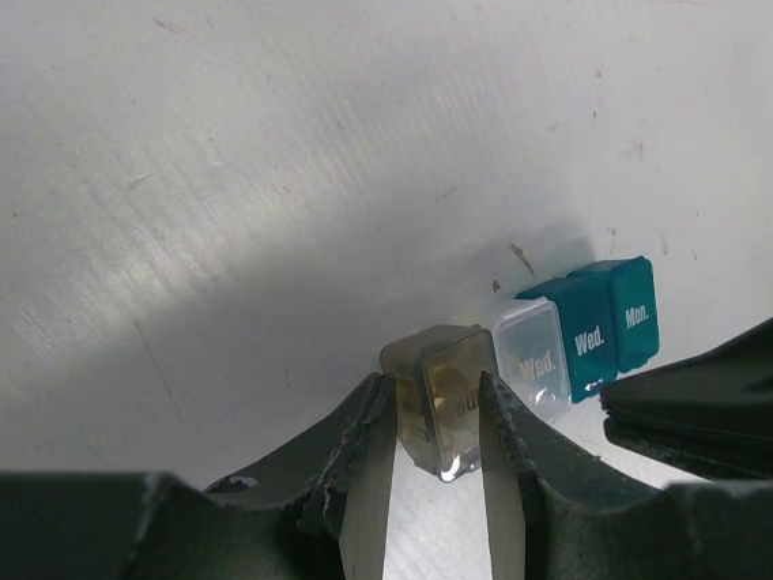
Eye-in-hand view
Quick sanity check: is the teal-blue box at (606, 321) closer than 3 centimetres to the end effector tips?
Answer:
no
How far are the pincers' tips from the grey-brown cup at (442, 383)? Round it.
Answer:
0.01 metres
